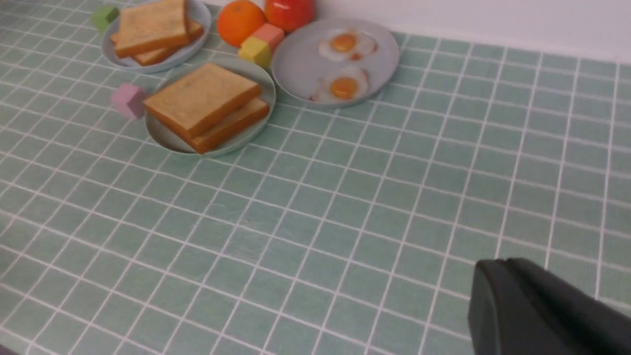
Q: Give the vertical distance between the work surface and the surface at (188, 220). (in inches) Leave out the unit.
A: 0.0
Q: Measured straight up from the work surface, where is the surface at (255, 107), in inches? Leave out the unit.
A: 1.1
